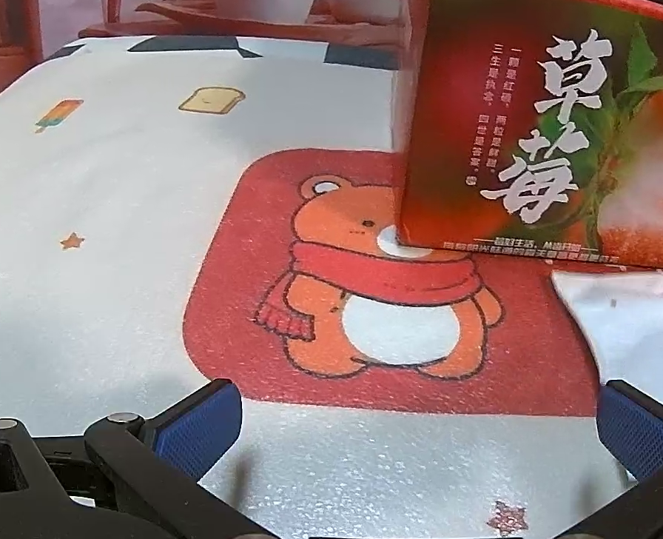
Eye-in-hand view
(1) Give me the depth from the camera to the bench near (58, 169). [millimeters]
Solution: about 286 millimeters
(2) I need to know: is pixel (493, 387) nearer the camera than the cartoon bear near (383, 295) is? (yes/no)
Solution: yes
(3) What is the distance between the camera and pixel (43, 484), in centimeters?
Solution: about 7.2 centimeters
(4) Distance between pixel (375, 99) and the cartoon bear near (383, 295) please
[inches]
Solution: about 7.7 inches
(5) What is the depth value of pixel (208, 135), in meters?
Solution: about 0.321 meters
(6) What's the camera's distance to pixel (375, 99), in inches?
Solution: about 14.6 inches
